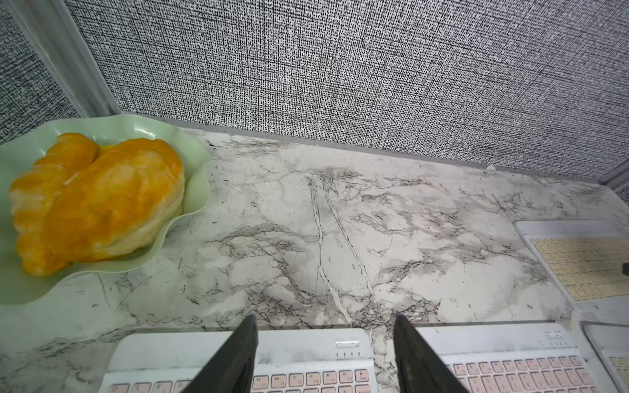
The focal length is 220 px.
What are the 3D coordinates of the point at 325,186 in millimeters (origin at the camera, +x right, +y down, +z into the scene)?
(7, -21, 368)

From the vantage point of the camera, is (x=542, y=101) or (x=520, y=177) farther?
(x=520, y=177)

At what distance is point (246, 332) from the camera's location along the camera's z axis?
8.1 centimetres

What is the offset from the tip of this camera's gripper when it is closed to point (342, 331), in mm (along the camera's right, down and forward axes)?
(23, 84, 145)

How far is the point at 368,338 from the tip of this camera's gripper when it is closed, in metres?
0.180

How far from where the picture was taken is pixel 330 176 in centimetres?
38.4

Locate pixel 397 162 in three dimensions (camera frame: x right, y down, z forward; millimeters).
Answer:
(153, -70, 443)

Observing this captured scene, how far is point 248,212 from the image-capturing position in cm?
31.0

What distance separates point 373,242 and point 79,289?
336 mm

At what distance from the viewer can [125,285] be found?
0.758 feet

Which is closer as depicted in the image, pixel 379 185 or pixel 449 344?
pixel 449 344

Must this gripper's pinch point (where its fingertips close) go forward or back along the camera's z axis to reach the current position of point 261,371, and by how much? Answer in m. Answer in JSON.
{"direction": "forward", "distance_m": 0.114}

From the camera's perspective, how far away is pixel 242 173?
13.82 inches

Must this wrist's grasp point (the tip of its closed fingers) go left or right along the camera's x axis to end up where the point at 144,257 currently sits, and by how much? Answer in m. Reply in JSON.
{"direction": "left", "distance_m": 0.165}

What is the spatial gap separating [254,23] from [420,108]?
327mm

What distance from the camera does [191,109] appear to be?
1.380 ft

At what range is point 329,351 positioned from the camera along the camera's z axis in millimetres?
228

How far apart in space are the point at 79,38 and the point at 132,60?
0.067 metres

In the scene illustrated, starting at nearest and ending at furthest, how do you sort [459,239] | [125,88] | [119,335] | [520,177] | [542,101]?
[119,335] < [459,239] < [125,88] < [542,101] < [520,177]

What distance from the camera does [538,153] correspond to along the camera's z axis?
51.6 centimetres

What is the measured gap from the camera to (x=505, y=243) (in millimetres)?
367

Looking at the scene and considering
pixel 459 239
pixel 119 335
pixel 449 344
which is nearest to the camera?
pixel 119 335

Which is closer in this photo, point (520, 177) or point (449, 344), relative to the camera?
point (449, 344)

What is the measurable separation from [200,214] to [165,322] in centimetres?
12.2

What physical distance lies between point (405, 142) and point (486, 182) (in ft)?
0.590

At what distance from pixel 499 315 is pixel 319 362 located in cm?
24.6

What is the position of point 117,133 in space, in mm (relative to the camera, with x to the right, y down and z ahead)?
(-267, -82, 288)
